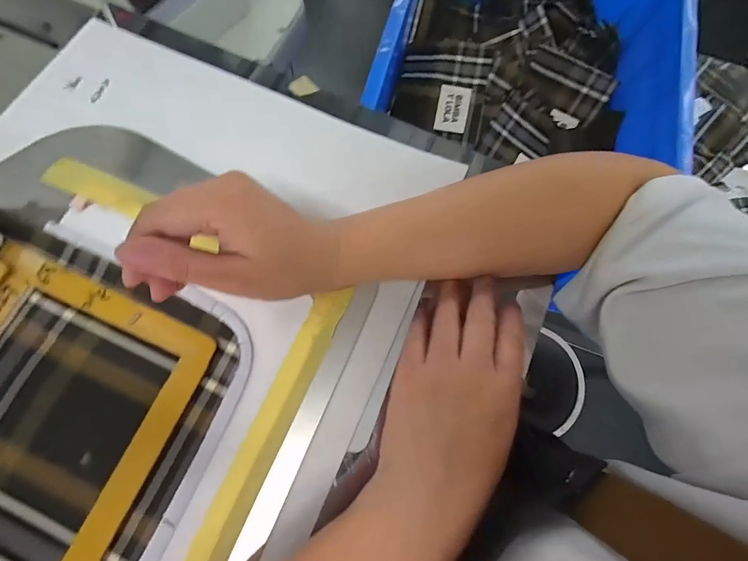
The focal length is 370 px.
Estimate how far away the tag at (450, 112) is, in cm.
51.3
